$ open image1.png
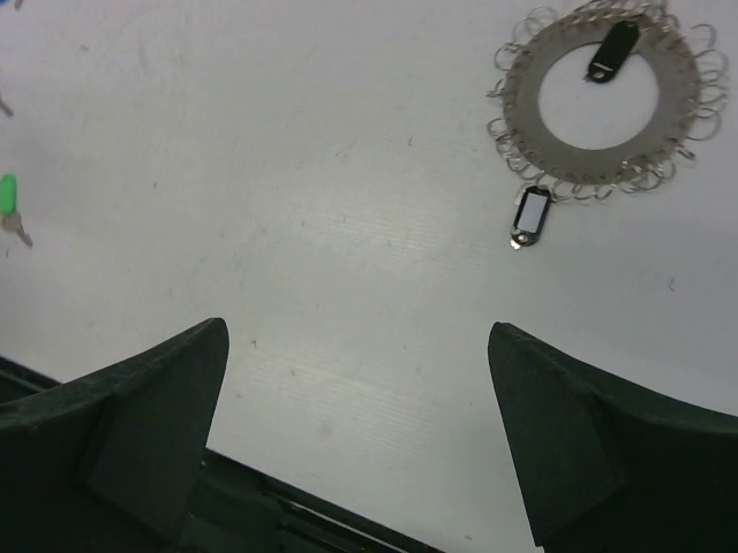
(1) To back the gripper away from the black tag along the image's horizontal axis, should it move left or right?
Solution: left
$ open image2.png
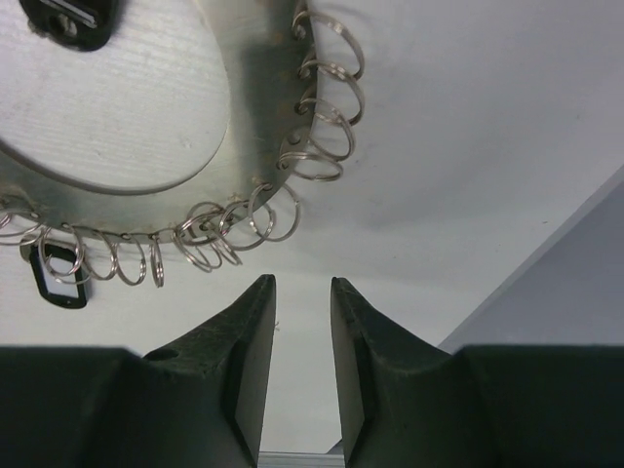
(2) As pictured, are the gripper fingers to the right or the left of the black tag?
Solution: right
